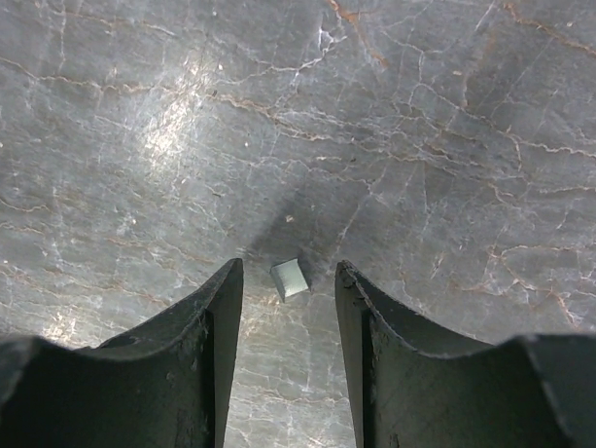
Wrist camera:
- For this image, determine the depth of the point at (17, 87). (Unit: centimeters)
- 14.1 cm
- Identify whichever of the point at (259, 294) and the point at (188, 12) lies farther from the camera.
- The point at (259, 294)
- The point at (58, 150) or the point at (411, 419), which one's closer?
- The point at (411, 419)
